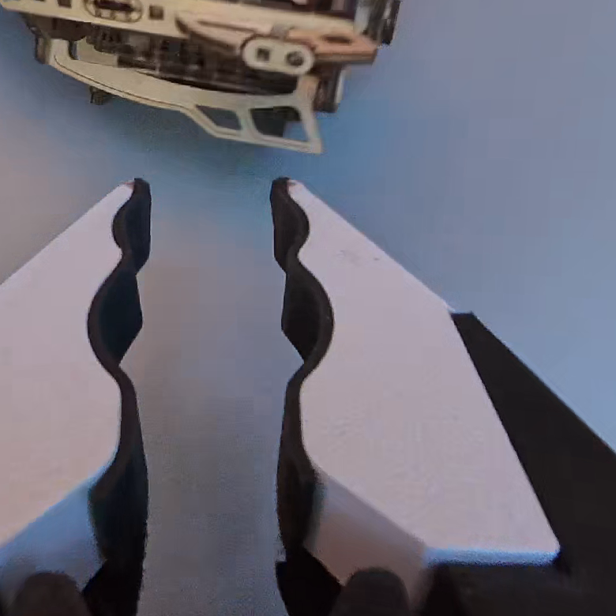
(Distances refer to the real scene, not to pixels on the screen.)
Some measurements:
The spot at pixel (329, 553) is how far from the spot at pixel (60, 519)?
The estimated distance from the spot at pixel (329, 553) to the spot at pixel (60, 519) is 31 mm.

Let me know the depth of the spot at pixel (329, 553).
The image puts the spot at pixel (329, 553) at a depth of 77 mm.

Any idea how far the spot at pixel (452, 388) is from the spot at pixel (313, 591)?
A straight line from the spot at pixel (452, 388) to the spot at pixel (313, 591) would be 108 mm long.

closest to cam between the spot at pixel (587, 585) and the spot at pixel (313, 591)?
From the camera's viewpoint, the closer of the spot at pixel (587, 585) and the spot at pixel (313, 591) is the spot at pixel (587, 585).

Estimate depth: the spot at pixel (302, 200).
Along the camera's viewing axis, the spot at pixel (302, 200) is 123 mm out.

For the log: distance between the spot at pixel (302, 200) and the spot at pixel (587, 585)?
The 3D distance between the spot at pixel (302, 200) and the spot at pixel (587, 585) comes to 78 mm.

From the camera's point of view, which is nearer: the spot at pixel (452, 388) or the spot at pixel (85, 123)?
Between the spot at pixel (452, 388) and the spot at pixel (85, 123), the lens is nearest to the spot at pixel (452, 388).

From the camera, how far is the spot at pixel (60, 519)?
Looking through the camera, the spot at pixel (60, 519) is about 67 mm away.

